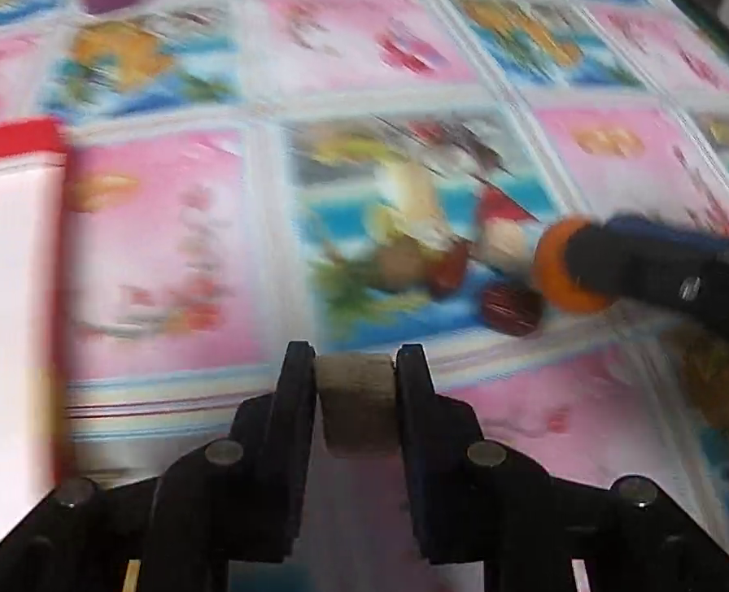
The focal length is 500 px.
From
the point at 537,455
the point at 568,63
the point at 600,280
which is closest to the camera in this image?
the point at 600,280

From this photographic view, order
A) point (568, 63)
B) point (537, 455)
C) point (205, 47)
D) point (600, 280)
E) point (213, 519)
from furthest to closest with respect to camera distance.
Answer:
point (568, 63)
point (205, 47)
point (537, 455)
point (600, 280)
point (213, 519)

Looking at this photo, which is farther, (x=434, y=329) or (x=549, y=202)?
(x=549, y=202)

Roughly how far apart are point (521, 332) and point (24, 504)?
19.2 cm

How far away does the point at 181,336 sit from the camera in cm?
17.8

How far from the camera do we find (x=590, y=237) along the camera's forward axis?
0.141m

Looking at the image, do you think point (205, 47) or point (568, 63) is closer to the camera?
point (205, 47)

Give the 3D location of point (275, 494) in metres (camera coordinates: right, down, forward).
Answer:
(-0.015, 0.034, 0.079)

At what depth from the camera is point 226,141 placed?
22.8 centimetres

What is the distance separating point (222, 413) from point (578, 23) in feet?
1.276

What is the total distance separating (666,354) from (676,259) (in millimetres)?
100

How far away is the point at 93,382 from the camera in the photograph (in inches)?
6.45

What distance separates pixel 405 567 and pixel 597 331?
12.2 centimetres

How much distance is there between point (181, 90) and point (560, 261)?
0.697 feet

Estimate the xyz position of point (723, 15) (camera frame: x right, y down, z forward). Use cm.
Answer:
(121.2, -87.4, 114.7)

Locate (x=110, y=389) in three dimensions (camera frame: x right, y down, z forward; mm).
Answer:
(-91, 36, 164)

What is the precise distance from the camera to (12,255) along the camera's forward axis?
0.176 meters

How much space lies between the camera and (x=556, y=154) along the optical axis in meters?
0.248

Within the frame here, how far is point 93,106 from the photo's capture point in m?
0.235

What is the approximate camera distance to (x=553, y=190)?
0.769 feet

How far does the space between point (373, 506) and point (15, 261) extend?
17.1 centimetres

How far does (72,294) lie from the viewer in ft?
0.590

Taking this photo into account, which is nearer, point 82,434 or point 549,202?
point 82,434
